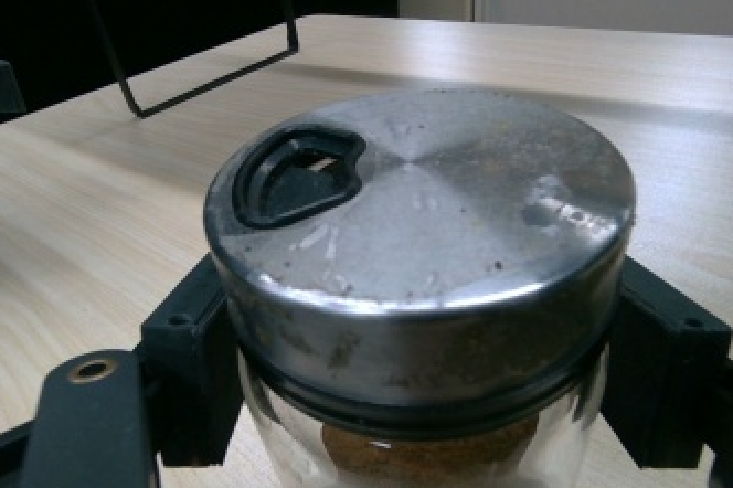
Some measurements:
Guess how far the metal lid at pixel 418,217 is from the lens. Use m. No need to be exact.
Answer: It's roughly 0.05 meters from the lens.
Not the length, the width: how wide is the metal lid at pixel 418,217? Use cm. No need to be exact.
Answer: About 4 centimeters, judging by the image.
